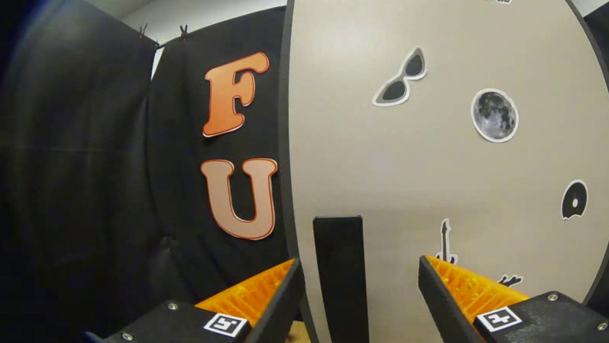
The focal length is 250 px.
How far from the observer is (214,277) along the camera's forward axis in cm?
87.8

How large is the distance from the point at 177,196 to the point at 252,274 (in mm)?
416

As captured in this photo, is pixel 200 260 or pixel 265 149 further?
pixel 200 260

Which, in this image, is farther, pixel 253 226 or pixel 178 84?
pixel 178 84

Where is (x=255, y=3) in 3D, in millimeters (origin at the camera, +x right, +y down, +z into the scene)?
(-340, -1031, 1081)

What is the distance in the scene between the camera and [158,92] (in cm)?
87.2

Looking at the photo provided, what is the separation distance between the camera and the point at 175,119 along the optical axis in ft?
2.844

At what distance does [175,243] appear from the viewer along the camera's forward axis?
84.7 cm

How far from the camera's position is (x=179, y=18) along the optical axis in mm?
1251

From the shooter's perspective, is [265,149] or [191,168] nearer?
[265,149]

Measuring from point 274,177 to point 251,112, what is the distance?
0.249m

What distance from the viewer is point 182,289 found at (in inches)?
31.73

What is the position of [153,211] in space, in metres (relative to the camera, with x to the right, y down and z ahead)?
(-0.586, 0.179, 0.829)

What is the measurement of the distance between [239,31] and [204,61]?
18.9cm

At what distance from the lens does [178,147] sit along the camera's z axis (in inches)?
34.34

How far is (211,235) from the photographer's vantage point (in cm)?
85.8

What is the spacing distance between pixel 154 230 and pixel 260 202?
0.476 meters

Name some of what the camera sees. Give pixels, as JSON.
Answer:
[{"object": "shoe cabinet door", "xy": [446, 163]}]
